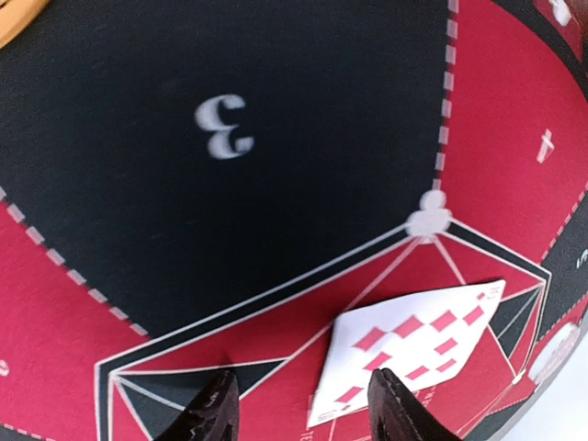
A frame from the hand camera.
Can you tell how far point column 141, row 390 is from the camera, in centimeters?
Point column 141, row 390 sits about 8.5cm away.
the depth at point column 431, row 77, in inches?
It's roughly 2.8in from the lens.
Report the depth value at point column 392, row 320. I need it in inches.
About 4.0in.
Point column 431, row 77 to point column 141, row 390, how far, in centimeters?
~13.0cm
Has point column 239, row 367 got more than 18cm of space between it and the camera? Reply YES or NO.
NO
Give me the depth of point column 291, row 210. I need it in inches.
Estimated at 3.0in.
